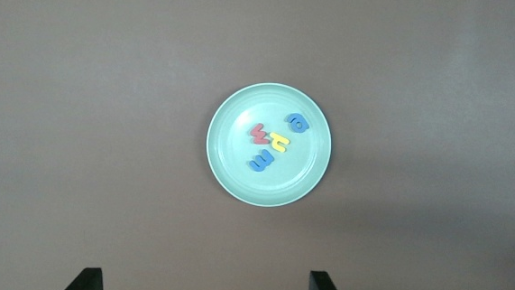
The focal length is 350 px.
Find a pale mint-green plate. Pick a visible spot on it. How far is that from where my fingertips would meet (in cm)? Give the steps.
Where the fingertips would meet: at (207, 288), depth ~ 16.4 cm
Pale mint-green plate: at (275, 106), depth ~ 57.5 cm
Ahead = object depth - fingertip depth = 57.5 - 16.4 = 41.1 cm
Right of the fingertips ~ 8.6 cm
Down from the fingertips ~ -14.3 cm
Straight-line distance = sqrt(ahead**2 + right**2 + down**2) = sqrt(41.1**2 + 8.6**2 + (-14.3)**2) = 44.4 cm
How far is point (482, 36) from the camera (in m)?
0.542
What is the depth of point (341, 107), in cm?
57.2
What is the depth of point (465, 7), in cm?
54.0
